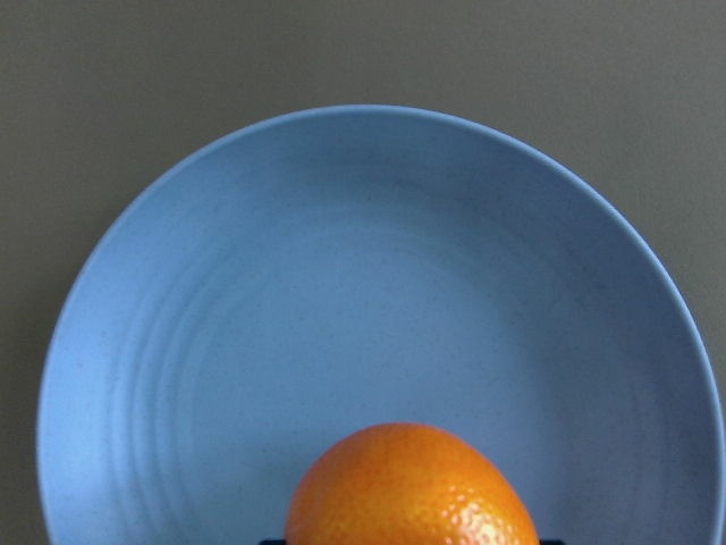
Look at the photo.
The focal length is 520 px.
depth of the point at (x=522, y=91)
Give it in centimeters. Just the number. 19.7
Length of the straight line joining the point at (x=647, y=187) and the point at (x=564, y=436), in centimeters? Just the number. 9.4
Estimate how far from the lens the point at (x=647, y=187) is. Give it in centimeters. Just the number. 18.8
Depth to the point at (x=509, y=302), please. Give it in centimeters. Just the number. 18.8
